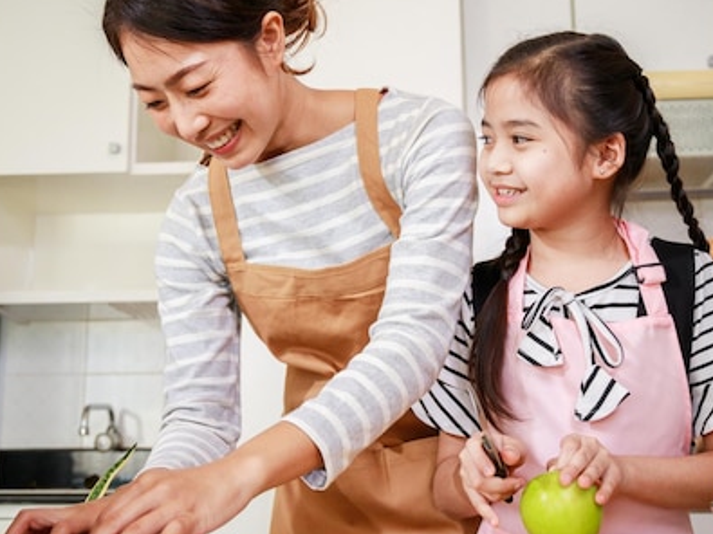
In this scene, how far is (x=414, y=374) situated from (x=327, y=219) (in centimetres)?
33

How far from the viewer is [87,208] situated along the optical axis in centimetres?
289

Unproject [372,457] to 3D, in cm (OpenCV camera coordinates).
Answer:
(2, 21, 121)

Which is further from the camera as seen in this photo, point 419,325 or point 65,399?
point 65,399

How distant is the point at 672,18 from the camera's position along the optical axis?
2477 millimetres

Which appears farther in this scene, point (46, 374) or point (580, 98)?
point (46, 374)

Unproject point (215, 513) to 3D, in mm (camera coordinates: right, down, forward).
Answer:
(-97, 169, 746)

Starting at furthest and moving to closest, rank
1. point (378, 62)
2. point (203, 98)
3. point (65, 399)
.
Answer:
point (65, 399)
point (378, 62)
point (203, 98)

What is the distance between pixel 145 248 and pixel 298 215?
1.74 metres

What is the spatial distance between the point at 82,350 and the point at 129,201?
0.42 meters

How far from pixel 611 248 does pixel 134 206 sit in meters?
1.87

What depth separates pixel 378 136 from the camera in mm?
1189

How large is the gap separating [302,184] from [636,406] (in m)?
0.43

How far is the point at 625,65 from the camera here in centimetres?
126

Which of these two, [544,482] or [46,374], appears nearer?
[544,482]

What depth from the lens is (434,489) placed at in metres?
1.17

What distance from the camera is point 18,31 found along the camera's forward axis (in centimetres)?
259

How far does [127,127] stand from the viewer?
253 centimetres

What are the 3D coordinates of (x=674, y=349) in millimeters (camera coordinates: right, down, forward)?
(329, 85, 1117)

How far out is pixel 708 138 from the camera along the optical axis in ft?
7.77

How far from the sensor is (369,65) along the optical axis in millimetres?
2268

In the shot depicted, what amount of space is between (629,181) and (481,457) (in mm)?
448

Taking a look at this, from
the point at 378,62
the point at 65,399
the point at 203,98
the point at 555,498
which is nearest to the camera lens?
the point at 555,498
